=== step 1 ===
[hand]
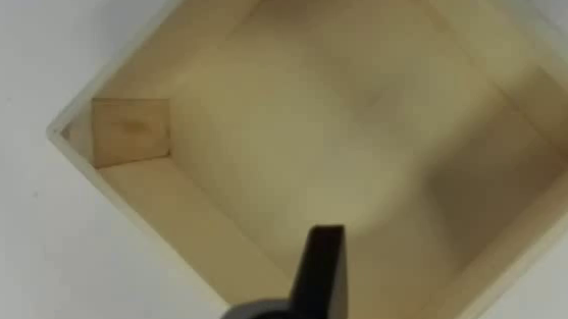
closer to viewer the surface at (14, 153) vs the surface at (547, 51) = surface at (547, 51)
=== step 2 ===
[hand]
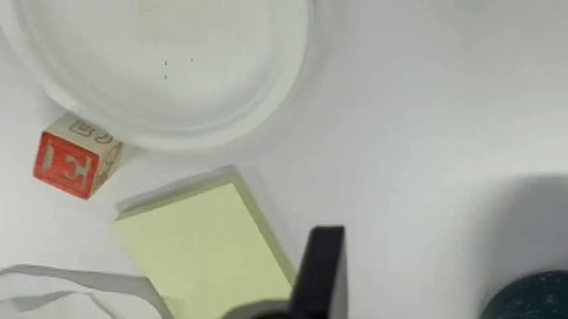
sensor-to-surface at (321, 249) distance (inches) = 5.6
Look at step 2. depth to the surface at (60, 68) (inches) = 15.3
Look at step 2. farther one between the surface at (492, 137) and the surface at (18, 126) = surface at (18, 126)
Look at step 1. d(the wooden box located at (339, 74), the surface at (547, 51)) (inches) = 3.2
